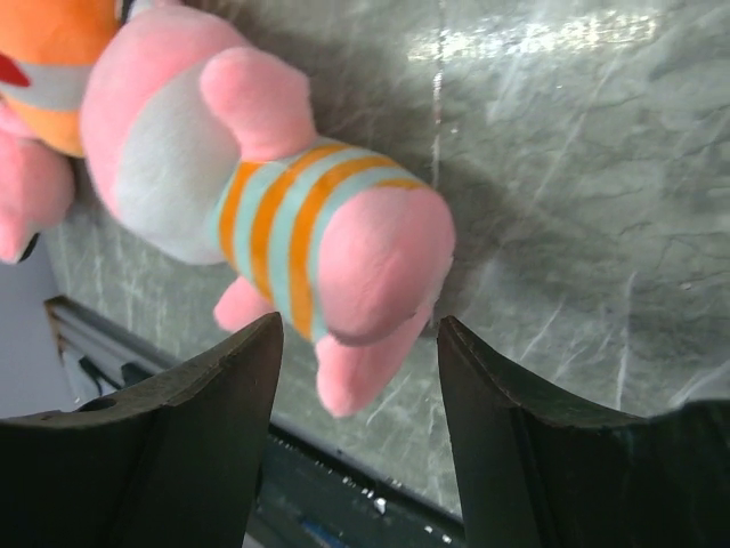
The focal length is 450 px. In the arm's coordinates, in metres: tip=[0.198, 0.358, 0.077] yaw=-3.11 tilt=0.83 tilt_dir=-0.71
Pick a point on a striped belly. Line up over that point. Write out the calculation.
Striped belly: pixel (277, 206)
Spot straight below the gripper: (452, 276)
Error right in the image ≈ -0.030 m
Error up in the image ≈ 0.038 m
Image right, in the arm's axes = (cos(yaw), sin(yaw)) = (cos(-3.11), sin(-3.11)) = (-1.000, -0.032)
Image up, in the arm's axes = (-sin(yaw), cos(yaw)) = (0.032, -1.000)
Move = error right * image right + error up * image up = -0.030 * (-1.000, -0.032) + 0.038 * (0.032, -1.000) = (0.031, -0.037) m
New position = tip + move = (0.198, 0.358) + (0.031, -0.037) = (0.229, 0.321) m
Distance to move = sqrt(0.031^2 + (-0.037)^2) = 0.048 m
Lined up already (within 0.02 m)? 0.048 >= 0.02, so no
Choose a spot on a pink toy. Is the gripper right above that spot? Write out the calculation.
Pink toy: pixel (211, 162)
Spot straight below the gripper: (452, 276)
Error right in the image ≈ -0.061 m
Error up in the image ≈ 0.050 m
Image right, in the arm's axes = (cos(yaw), sin(yaw)) = (cos(-3.11), sin(-3.11)) = (-1.000, -0.032)
Image up, in the arm's axes = (-sin(yaw), cos(yaw)) = (0.032, -1.000)
Move = error right * image right + error up * image up = -0.061 * (-1.000, -0.032) + 0.050 * (0.032, -1.000) = (0.063, -0.048) m
New position = tip + move = (0.198, 0.358) + (0.063, -0.048) = (0.261, 0.310) m
Distance to move = sqrt(0.063^2 + (-0.048)^2) = 0.079 m
Lined up (within 0.02 m)? 0.079 >= 0.02, so no
